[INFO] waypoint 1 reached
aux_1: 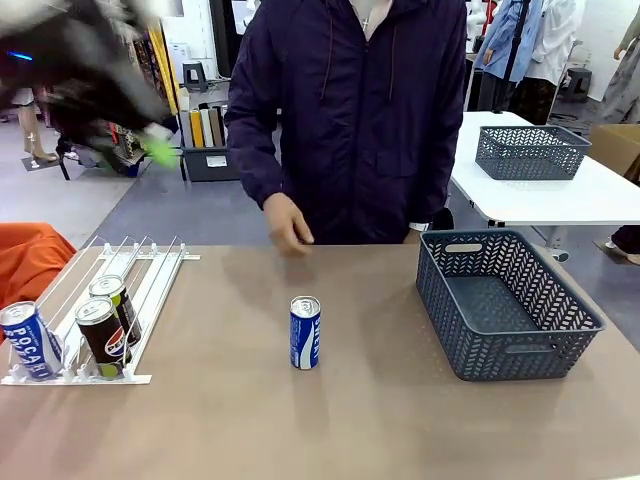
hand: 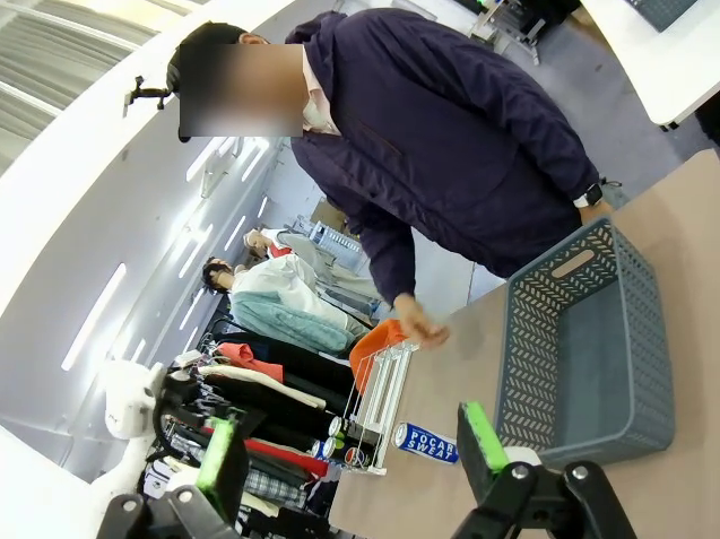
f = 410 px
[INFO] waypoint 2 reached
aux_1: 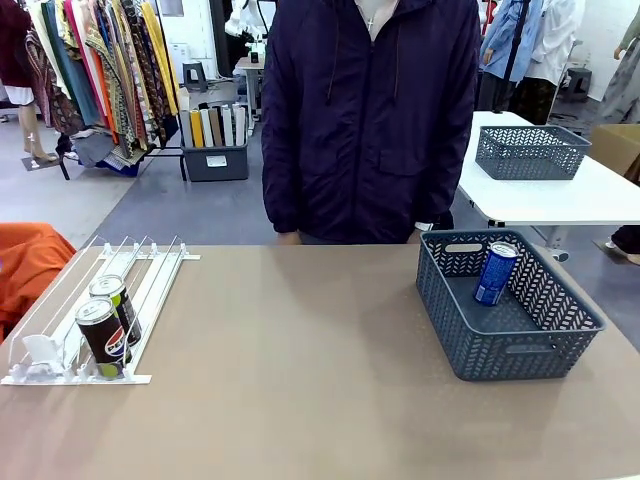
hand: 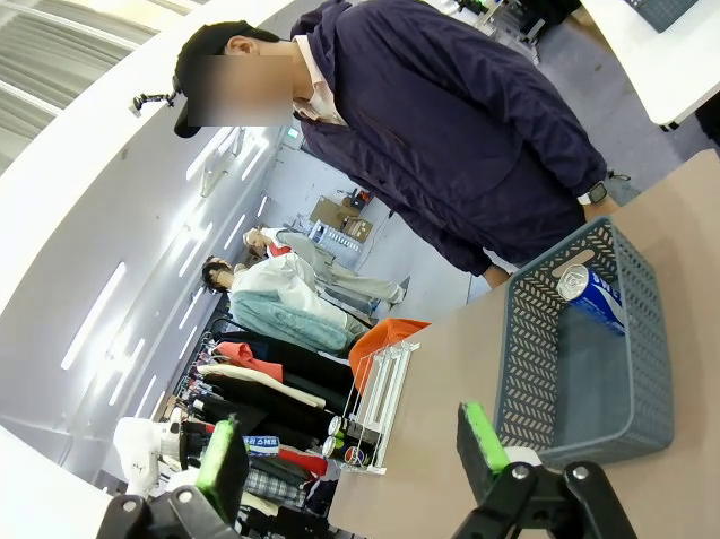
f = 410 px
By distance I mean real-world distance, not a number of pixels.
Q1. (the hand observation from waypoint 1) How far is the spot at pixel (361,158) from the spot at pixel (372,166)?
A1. roughly 2.5 centimetres

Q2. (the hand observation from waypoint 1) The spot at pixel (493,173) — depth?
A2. Its depth is about 63.1 centimetres.

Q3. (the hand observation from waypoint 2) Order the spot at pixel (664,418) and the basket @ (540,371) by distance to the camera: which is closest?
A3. The spot at pixel (664,418) is closest.

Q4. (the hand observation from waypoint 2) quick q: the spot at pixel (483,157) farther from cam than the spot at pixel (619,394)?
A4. Yes

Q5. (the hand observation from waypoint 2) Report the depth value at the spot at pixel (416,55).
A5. 55.5 centimetres, roughly.

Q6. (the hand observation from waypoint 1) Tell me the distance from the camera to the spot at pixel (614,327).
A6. Around 50.8 centimetres.

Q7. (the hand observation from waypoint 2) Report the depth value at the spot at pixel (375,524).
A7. Around 81.9 centimetres.

